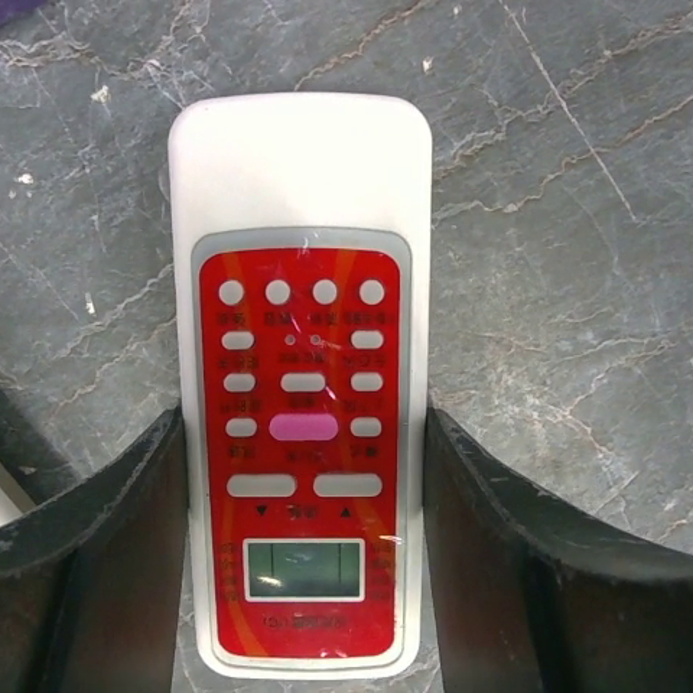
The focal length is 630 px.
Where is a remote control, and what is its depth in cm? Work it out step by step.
Pixel: (301, 166)
Edges: (182, 386), (425, 386)
Span in the image = 425 - 182 = 243 px
Physical span ≈ 5.1 cm
Distance from the camera = focal length * physical span / span in the image = 630 * 5.1 / 243 = 13.2 cm
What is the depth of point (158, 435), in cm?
12.5
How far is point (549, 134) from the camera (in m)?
0.138
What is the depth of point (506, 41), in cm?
13.5
